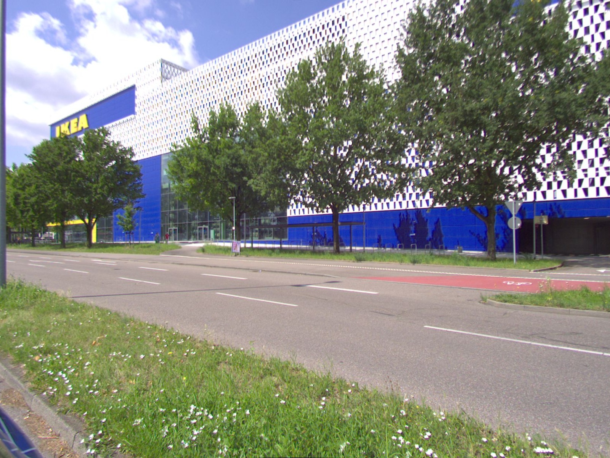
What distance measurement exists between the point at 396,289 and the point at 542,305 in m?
4.37

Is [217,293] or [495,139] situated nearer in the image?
[217,293]

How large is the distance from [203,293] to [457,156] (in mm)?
15270

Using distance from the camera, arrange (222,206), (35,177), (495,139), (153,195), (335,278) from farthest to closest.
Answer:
(153,195) → (35,177) → (222,206) → (495,139) → (335,278)

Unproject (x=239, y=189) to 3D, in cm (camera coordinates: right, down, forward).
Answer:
(-664, -384, 3839)

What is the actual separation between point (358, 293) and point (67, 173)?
44.3 meters

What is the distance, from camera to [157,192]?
221 feet

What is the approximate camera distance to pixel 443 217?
37791 millimetres

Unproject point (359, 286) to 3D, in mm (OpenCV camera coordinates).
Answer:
(1883, 1938, 13208)

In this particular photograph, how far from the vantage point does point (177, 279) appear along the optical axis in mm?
14641

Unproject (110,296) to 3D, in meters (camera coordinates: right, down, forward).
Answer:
(-4.87, 1.64, 9.46)

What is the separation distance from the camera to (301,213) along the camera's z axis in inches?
1899

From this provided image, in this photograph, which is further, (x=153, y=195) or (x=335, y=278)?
(x=153, y=195)

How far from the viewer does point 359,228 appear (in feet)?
142

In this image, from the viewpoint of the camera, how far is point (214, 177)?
3206cm

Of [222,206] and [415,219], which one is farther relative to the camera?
[415,219]

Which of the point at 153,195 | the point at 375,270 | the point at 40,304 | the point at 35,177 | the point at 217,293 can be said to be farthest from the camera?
the point at 153,195

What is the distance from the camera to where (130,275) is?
1632 cm

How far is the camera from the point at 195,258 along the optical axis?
2968cm

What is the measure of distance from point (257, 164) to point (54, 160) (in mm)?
26415

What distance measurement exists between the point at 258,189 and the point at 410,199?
711 inches

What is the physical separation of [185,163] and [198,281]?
67.8 ft

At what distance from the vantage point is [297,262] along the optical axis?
2519 centimetres
